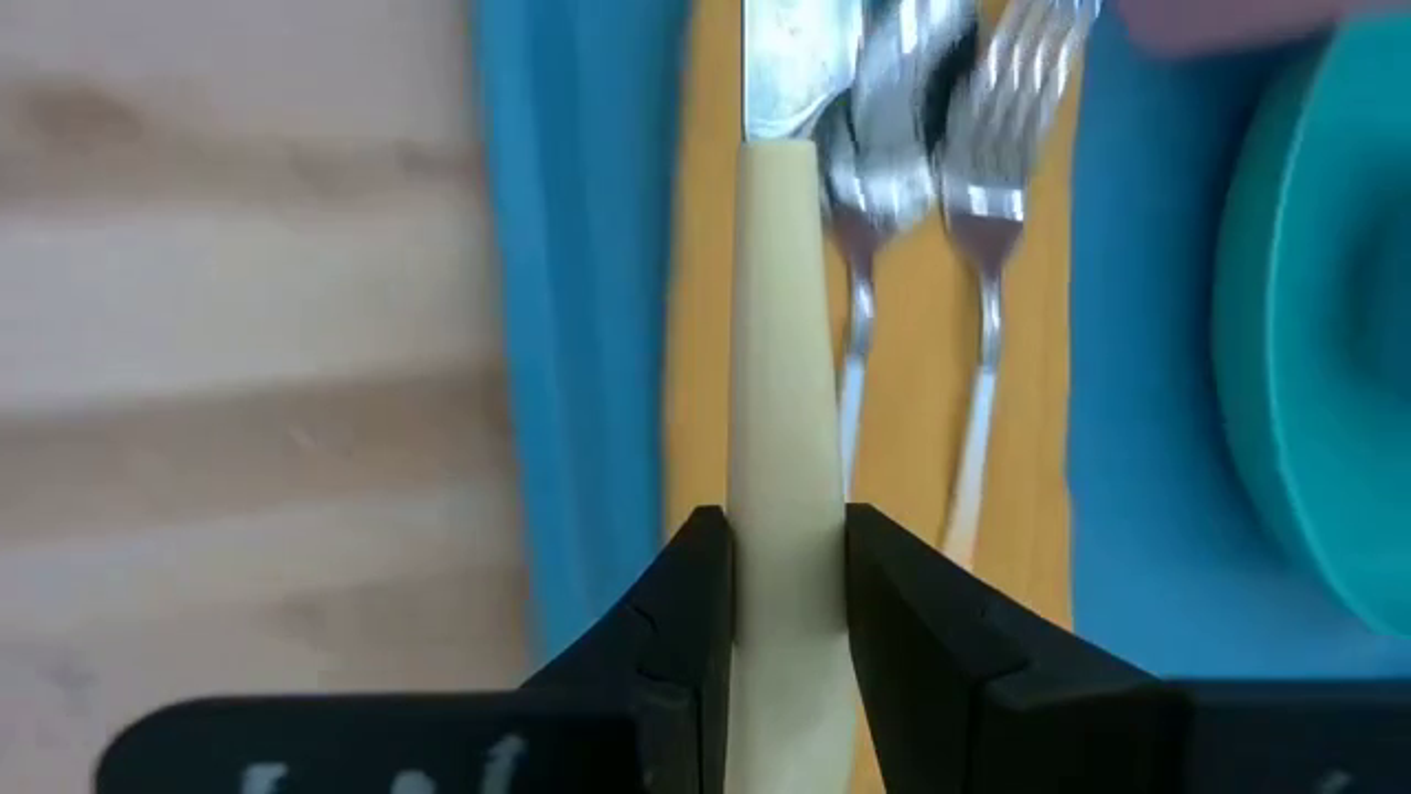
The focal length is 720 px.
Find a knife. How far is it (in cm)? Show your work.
Pixel: (785, 331)
Endpoints: (731, 396), (835, 397)
Size in the image = √((835 − 731)² + (397 − 396)²) = 104 px
Real size ≈ 1.5 cm
Distance from the camera = focal length × real size ÷ size in the image = 720 × 1.5 ÷ 104 = 10.4 cm
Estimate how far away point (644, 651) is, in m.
0.064
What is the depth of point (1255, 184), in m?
0.224
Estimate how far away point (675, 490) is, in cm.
19.2
